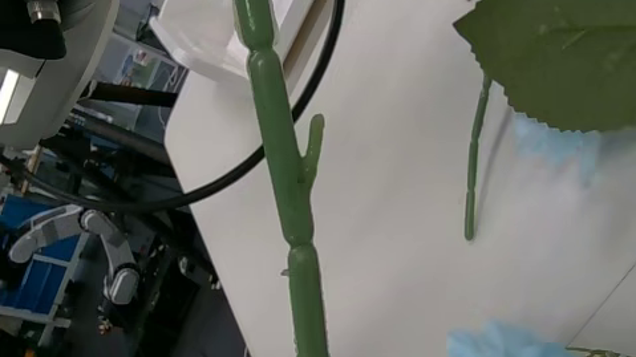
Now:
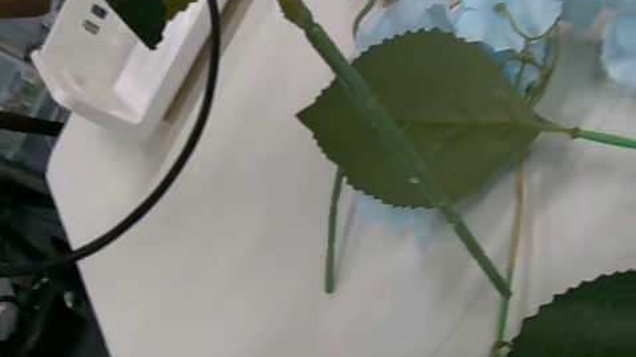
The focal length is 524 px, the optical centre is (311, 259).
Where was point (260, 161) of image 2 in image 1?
[385, 105]
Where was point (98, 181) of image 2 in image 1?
[215, 142]
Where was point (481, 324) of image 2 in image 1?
out of view
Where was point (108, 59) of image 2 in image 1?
[220, 19]
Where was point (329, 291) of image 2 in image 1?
[470, 237]
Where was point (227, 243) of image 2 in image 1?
[350, 193]
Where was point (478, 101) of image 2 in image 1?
out of view
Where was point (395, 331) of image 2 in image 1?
[551, 278]
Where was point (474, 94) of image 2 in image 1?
out of view
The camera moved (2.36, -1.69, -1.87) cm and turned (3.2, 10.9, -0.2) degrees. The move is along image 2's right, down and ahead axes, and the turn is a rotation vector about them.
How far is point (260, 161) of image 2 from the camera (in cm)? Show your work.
Match in image 1: (385, 105)
Lens distortion: small
Corrected for the turn = (385, 105) rotated by (-3.2, -10.9, 0.2) degrees = (285, 138)
Shift in x = 285 - 260 = 25 px
Pixels from centre = 285 - 311 = -26 px
Depth = (focal length * move right - pixels from centre * move ahead) / shift = (524 * 2.36 - (-26) * (-1.87)) / 25 = (1236.64 - 48.62) / 25 = 1188.02 / 25 = 47.5 cm
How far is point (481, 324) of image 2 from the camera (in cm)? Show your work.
Match in image 1: out of view, so can't triangulate
Depth by eye ~ 28.0 cm
